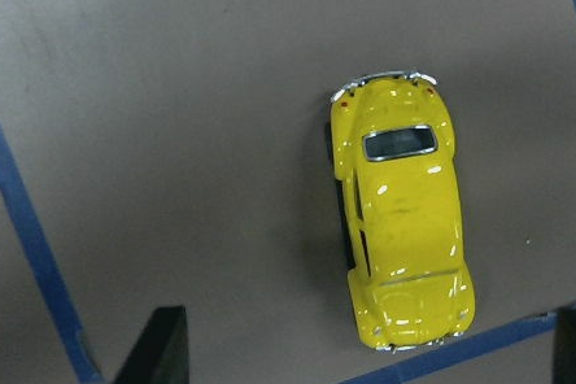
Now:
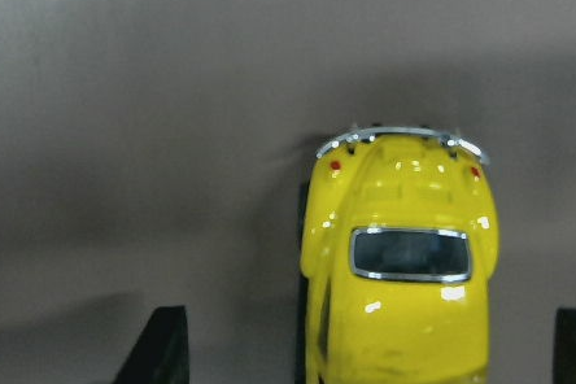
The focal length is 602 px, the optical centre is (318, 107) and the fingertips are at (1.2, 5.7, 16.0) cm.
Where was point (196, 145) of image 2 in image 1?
[252, 114]
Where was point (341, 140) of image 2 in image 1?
[345, 88]
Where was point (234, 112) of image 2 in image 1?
[272, 87]
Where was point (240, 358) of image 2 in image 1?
[307, 248]
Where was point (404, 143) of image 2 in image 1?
[383, 82]
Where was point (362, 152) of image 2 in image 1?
[359, 93]
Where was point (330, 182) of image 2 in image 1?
[343, 115]
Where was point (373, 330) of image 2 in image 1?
[386, 190]
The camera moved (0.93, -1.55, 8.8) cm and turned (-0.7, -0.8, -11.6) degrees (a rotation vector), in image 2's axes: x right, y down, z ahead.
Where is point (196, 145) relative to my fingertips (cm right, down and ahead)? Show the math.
Same point in image 1: (252, 114)
Lens distortion: small
With the camera's turn undone = (252, 114) rotated by (0.7, 0.8, 11.6) degrees = (261, 94)
Disparity in x = 261 - 196 = 65 px
Pixels from centre = 261 - 318 = -57 px
Depth = (focal length * move right - pixels from centre * move ahead) / disparity = (602 * 0.93 - (-57) * 8.8) / 65 = (559.86 - (-501.6)) / 65 = 1061.46 / 65 = 16.3 cm
Right of the camera = (x - centre x) * depth / focal length = (196 - 318) * 16.3 / 602 = -3.3 cm
Down from the camera = (y - centre y) * depth / focal length = (145 - 107) * 16.3 / 602 = 1.0 cm
From the fingertips = (right, down, depth) - fingertips = (-3.3, 1.0, 16.3) - (1.2, 5.7, 16.0) = (-4.5, -4.7, 0.3) cm
Would the fingertips close on that exact spot? no
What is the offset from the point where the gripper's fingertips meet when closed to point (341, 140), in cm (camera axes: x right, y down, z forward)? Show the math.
Same point in image 1: (345, 88)
Lens distortion: small
With the camera's turn undone = (345, 88) rotated by (0.7, 0.8, 11.6) degrees = (357, 87)
Disparity in y = 87 - 140 = -53 px
Pixels from centre = 87 - 107 = -20 px
Depth = (focal length * move down - pixels from centre * move ahead) / disparity = (602 * (-1.55) - (-20) * 8.8) / (-53) = (-933.1 - (-176)) / (-53) = -757.1 / (-53) = 14.3 cm
Right of the camera = (x - centre x) * depth / focal length = (341 - 318) * 14.3 / 602 = 0.5 cm
Down from the camera = (y - centre y) * depth / focal length = (140 - 107) * 14.3 / 602 = 0.8 cm
From the fingertips = (right, down, depth) - fingertips = (0.5, 0.8, 14.3) - (1.2, 5.7, 16.0) = (-0.7, -4.9, -1.7) cm
Would the fingertips close on that exact spot? no
